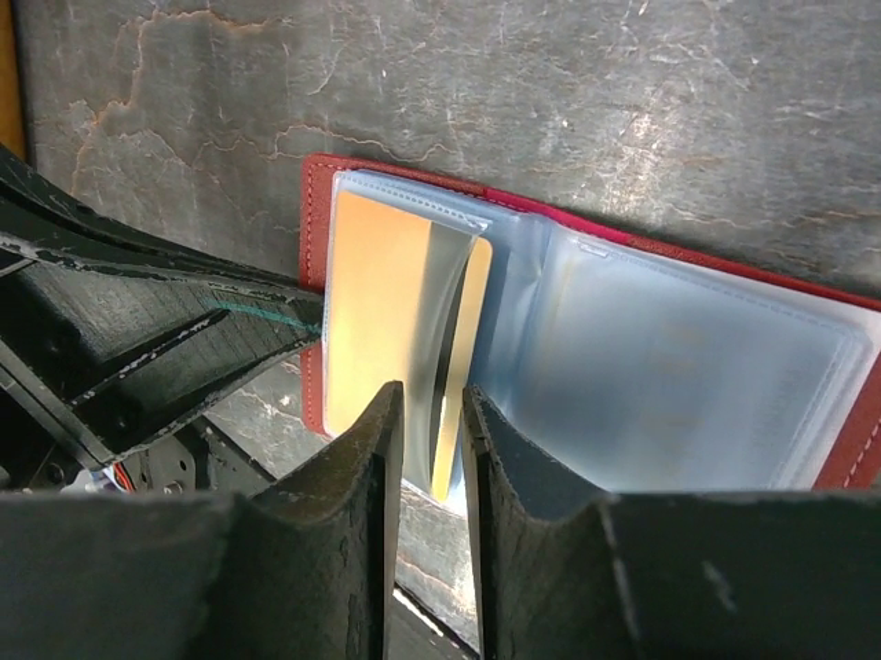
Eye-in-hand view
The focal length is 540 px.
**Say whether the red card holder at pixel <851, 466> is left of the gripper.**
no

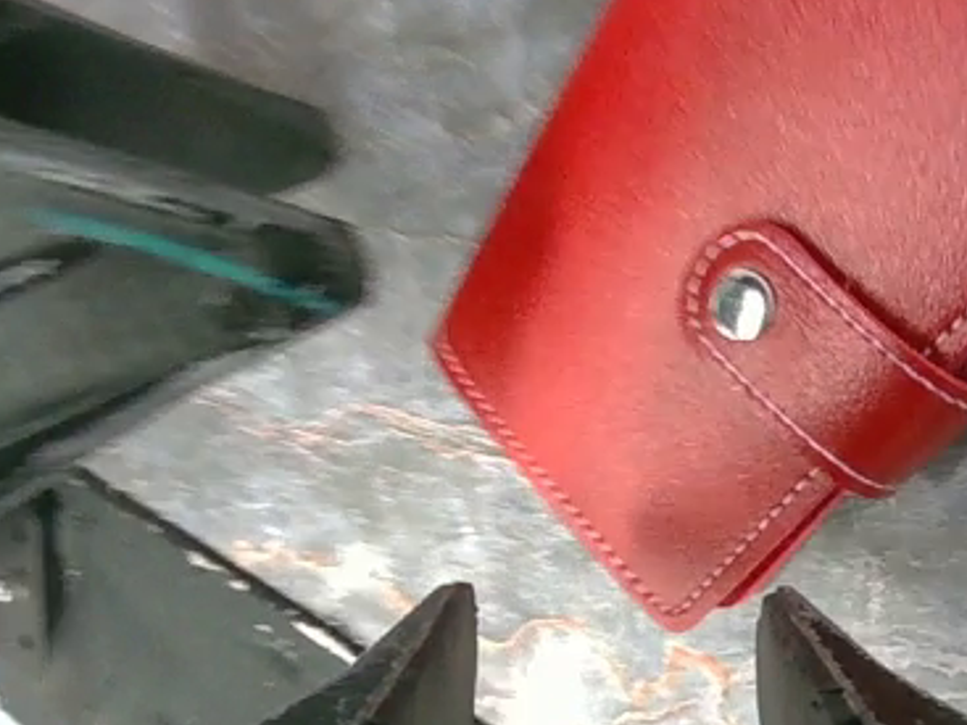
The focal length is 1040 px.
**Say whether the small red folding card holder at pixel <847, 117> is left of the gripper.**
no

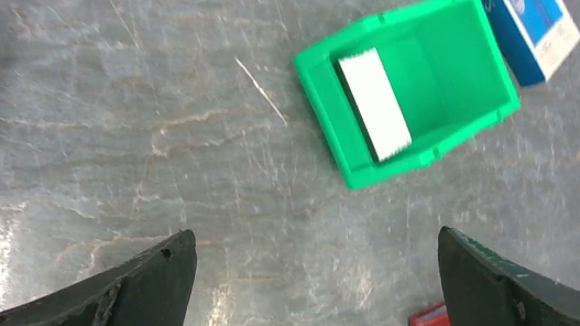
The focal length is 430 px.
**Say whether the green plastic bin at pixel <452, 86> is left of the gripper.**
no

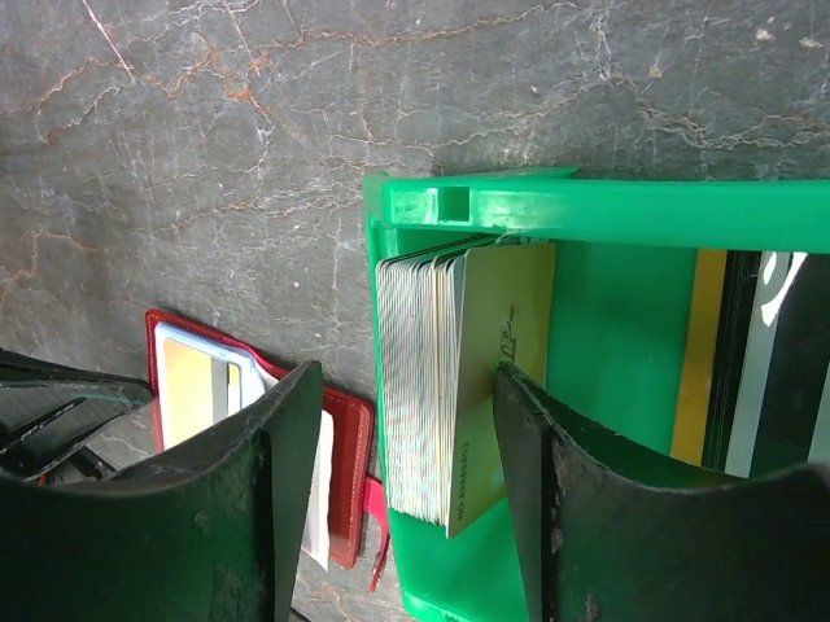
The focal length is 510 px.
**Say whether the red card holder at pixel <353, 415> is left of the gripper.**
yes

